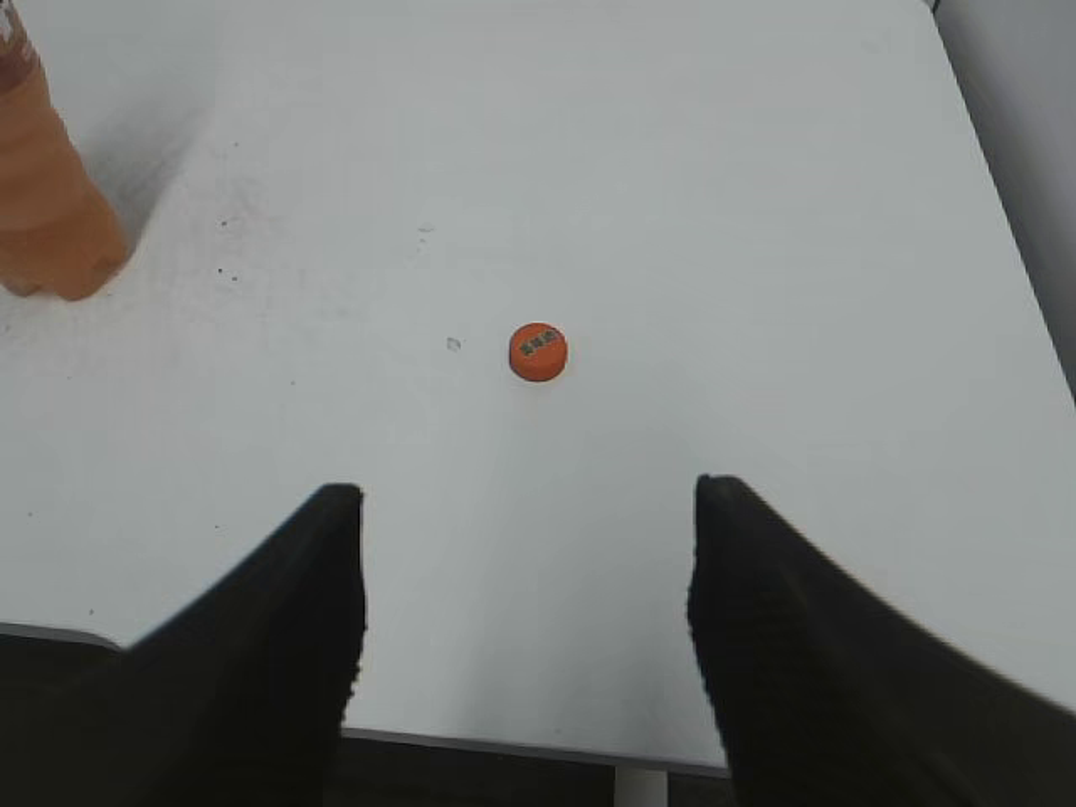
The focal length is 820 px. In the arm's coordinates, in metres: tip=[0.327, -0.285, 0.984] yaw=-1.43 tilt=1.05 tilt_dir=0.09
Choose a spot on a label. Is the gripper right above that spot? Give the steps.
Label: pixel (17, 51)
Spot straight below the gripper: (466, 800)
Offset right in the image ≈ -0.194 m
Offset up in the image ≈ 0.254 m
Image right, in the arm's axes = (cos(yaw), sin(yaw)) = (cos(-1.43), sin(-1.43)) = (0.140, -0.990)
Image up, in the arm's axes = (-sin(yaw), cos(yaw)) = (0.990, 0.140)
Move = offset right × image right + offset up × image up = -0.194 × (0.140, -0.990) + 0.254 × (0.990, 0.140) = (0.224, 0.228) m
New position = tip + move = (0.327, -0.285) + (0.224, 0.228) = (0.551, -0.057) m
Length of the move = √(0.224² + 0.228²) = 0.320 m
Lined up (within 0.02 m)? 0.320 ≥ 0.02, so no
